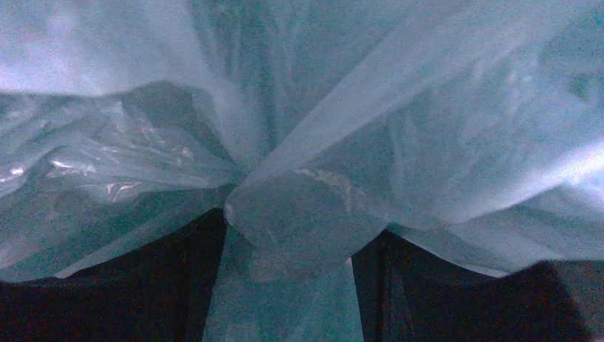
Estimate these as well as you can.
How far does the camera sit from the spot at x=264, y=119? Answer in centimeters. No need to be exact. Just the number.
12
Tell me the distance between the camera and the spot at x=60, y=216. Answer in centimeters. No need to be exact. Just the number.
12
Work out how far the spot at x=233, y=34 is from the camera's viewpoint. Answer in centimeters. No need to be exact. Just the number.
11
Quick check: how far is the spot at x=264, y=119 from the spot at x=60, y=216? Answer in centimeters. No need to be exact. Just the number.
9
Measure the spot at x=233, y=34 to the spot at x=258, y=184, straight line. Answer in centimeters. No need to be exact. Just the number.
5
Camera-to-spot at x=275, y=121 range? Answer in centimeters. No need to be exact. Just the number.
12
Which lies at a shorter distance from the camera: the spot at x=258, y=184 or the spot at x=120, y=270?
spot at x=120, y=270
